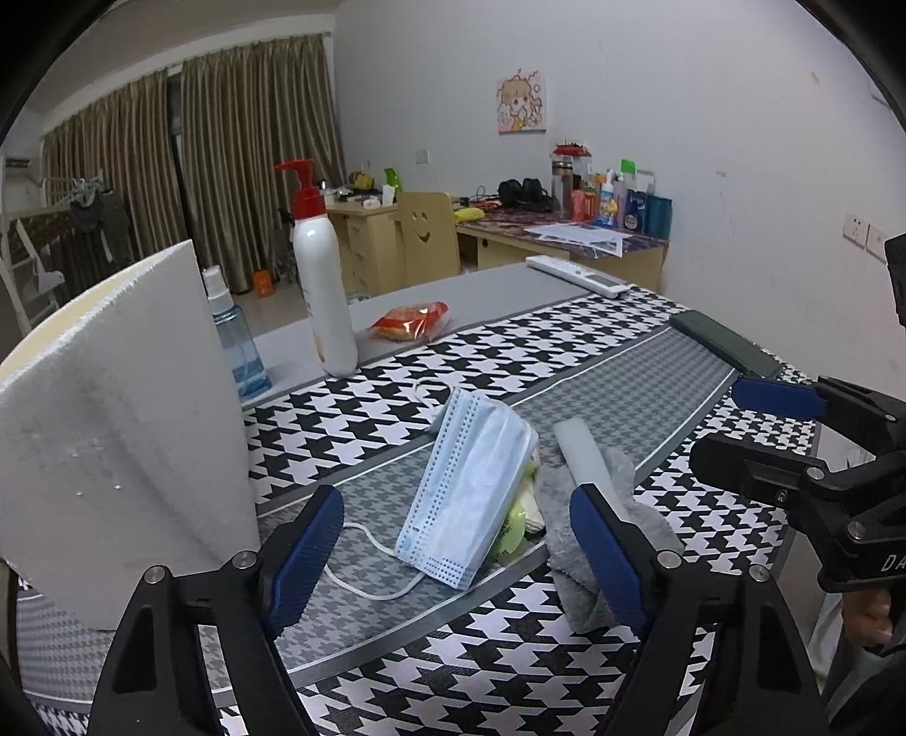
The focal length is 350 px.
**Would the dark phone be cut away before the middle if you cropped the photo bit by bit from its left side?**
No.

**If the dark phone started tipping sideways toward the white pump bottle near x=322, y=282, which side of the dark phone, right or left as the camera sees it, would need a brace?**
Left.

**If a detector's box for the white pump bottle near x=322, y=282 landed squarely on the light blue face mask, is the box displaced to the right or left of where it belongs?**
Right.

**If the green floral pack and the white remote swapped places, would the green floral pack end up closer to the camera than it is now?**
No.

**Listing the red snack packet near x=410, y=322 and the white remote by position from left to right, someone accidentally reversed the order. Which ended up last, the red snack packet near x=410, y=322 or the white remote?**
The red snack packet.

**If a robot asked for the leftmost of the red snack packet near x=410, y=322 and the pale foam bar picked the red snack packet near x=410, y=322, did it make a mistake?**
No.

